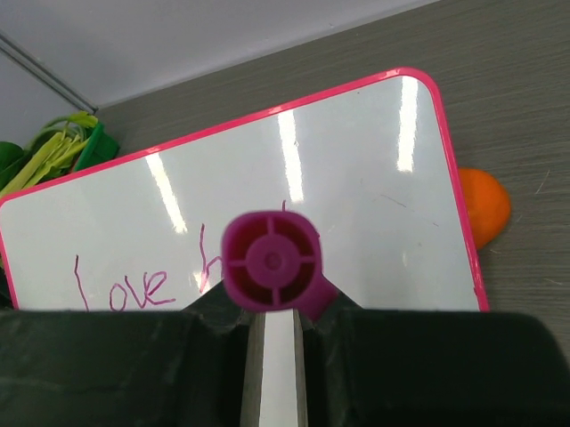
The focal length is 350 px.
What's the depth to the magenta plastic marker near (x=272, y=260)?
6.3 cm.
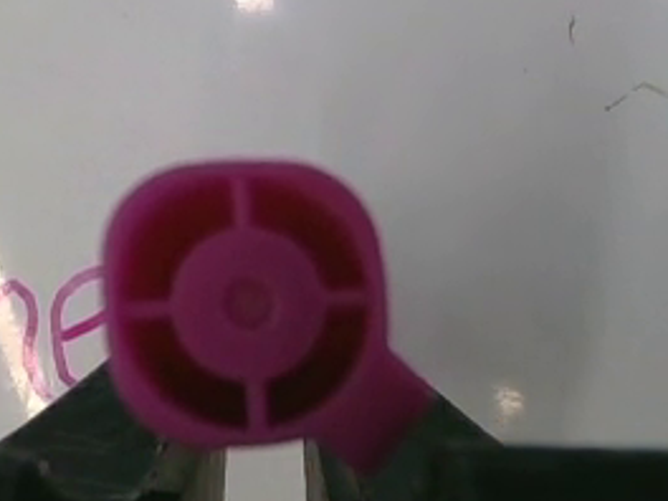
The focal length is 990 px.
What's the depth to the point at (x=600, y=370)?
19.5 cm.
